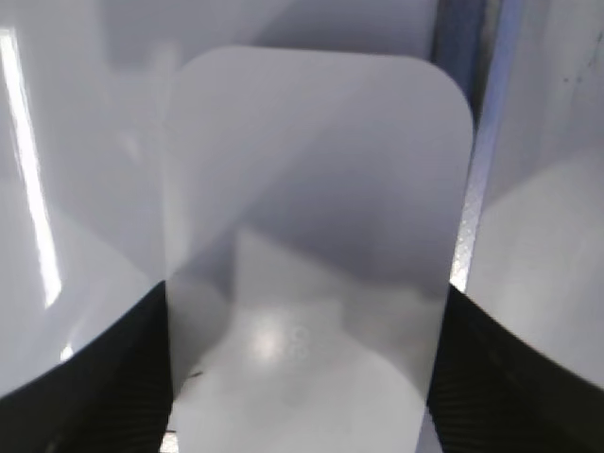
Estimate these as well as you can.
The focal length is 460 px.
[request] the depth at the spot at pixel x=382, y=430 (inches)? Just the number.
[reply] 4.5
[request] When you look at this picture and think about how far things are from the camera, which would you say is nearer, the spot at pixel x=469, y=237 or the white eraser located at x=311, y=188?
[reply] white eraser located at x=311, y=188
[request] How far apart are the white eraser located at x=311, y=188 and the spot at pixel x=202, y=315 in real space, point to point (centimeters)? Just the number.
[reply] 3.7
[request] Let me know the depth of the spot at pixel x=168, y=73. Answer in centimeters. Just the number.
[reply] 12.2
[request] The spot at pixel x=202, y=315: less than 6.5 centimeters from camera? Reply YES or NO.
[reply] NO
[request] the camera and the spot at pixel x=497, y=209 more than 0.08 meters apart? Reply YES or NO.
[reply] YES
